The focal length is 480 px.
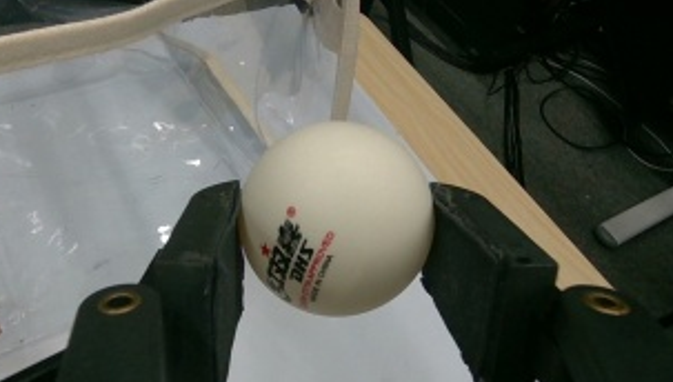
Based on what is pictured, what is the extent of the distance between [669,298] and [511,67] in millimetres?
837

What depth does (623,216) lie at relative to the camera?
53.78 inches

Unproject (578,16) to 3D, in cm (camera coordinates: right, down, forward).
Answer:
(85.9, -62.3, 180.0)

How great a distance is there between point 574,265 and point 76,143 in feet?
1.423

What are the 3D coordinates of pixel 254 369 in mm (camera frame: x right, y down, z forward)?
(-52, 112, 299)

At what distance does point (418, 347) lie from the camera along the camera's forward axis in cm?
33.8

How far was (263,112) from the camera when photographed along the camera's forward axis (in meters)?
0.421

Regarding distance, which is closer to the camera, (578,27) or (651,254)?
(651,254)

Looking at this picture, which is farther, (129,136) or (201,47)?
(201,47)

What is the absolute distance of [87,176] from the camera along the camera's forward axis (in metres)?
0.346

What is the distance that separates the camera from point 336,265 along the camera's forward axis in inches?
2.89

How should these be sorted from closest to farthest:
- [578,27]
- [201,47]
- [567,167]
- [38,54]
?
1. [38,54]
2. [201,47]
3. [567,167]
4. [578,27]

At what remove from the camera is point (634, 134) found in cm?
165.4

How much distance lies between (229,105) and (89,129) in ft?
0.388

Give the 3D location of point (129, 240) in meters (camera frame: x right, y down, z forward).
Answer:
(-0.145, 0.035, 0.326)

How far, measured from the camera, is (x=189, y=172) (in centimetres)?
37.4

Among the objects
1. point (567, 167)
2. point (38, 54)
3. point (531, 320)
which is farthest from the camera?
point (567, 167)

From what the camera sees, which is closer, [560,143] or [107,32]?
[107,32]

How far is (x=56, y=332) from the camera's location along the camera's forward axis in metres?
0.278

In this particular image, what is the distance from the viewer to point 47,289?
292 mm

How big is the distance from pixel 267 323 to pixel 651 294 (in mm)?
1297

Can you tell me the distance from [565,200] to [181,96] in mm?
1259

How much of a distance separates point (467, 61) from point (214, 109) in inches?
54.25
